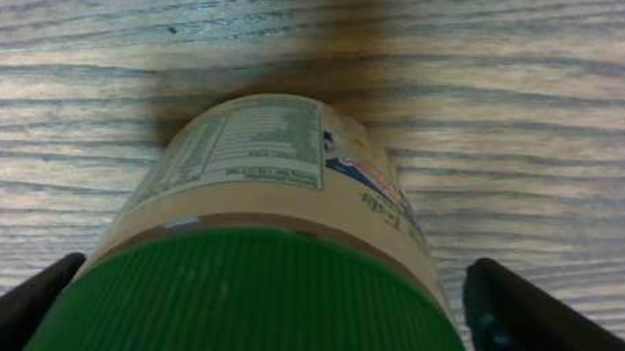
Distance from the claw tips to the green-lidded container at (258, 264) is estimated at 37 mm.
